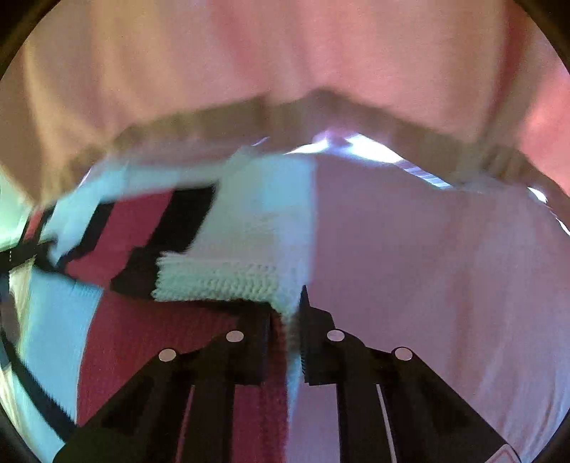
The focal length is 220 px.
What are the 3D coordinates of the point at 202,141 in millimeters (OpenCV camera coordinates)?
(-120, -138, 274)

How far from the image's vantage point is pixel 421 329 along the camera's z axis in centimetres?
12.3

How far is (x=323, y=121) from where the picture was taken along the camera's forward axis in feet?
0.76

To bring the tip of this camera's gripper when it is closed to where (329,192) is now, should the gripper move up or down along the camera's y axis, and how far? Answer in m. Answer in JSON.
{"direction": "up", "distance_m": 0.081}

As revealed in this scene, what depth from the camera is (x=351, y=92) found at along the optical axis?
0.18 meters

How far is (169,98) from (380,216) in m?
0.28

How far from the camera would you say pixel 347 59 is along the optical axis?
151mm

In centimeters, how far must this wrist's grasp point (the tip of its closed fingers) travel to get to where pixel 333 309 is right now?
3.5

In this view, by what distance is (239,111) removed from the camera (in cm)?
23.7

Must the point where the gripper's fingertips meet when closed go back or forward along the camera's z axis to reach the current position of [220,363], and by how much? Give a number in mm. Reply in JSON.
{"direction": "back", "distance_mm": 66}

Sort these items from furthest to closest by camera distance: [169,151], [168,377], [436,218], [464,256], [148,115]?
1. [169,151]
2. [148,115]
3. [436,218]
4. [464,256]
5. [168,377]

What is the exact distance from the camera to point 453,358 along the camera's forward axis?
105 millimetres

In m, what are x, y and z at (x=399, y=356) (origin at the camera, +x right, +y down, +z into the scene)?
(0.040, 0.042, 0.063)

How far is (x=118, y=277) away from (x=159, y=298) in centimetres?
6.3

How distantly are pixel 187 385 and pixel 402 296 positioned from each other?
0.14m

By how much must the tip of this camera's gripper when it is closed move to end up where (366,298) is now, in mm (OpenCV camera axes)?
(55, 6, 14)

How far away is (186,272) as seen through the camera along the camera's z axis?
0.14m

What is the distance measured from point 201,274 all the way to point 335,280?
0.306 ft

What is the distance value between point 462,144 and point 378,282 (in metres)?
0.18

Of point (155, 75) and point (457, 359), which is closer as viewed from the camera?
point (457, 359)

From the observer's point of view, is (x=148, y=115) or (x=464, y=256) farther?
(x=148, y=115)

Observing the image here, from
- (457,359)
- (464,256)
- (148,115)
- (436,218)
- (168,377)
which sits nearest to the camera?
(168,377)

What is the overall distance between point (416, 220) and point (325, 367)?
6.65 inches

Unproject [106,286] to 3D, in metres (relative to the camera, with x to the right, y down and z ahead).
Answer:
(-0.175, 0.046, 0.156)

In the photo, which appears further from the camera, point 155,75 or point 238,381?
point 155,75

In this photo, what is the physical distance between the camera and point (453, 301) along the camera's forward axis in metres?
0.13

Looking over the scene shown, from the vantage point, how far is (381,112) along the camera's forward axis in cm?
18.9
